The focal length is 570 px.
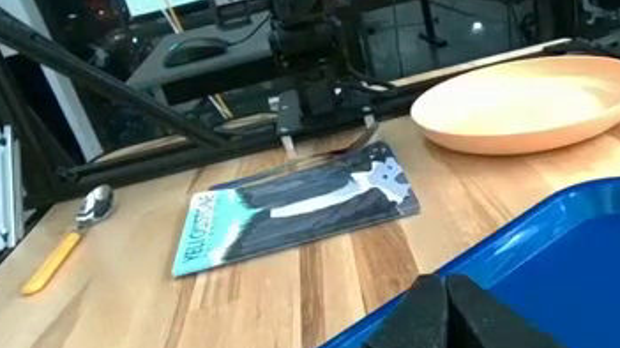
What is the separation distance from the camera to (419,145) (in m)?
0.631

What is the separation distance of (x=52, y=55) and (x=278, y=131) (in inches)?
10.76

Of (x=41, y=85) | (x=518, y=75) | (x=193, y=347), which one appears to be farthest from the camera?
(x=41, y=85)

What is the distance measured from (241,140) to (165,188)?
11.2cm

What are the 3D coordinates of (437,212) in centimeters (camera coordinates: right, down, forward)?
(11.0, 3.3, 48.0)

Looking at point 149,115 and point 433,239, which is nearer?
point 433,239

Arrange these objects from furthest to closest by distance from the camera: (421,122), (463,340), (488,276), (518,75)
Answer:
(518,75) > (421,122) > (488,276) > (463,340)

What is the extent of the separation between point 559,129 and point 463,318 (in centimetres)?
47.0

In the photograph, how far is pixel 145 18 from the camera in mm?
3542

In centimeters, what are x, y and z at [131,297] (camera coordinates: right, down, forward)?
(-14.4, 10.3, 49.2)

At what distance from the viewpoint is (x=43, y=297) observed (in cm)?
53.8

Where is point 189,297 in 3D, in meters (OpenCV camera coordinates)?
(-0.093, 0.098, 0.465)

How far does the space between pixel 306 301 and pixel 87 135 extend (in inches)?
145.00

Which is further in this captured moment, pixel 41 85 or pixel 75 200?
pixel 41 85

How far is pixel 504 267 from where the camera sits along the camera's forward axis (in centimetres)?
37.2

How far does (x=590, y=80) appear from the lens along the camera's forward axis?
622 millimetres

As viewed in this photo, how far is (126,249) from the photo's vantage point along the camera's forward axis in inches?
23.06

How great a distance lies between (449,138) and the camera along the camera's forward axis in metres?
0.559

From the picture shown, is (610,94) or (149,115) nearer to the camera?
(610,94)

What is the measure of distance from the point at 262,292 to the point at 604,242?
0.254 meters

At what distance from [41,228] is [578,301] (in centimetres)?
60.2

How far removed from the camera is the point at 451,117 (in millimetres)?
640

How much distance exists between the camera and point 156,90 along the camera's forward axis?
3.616ft
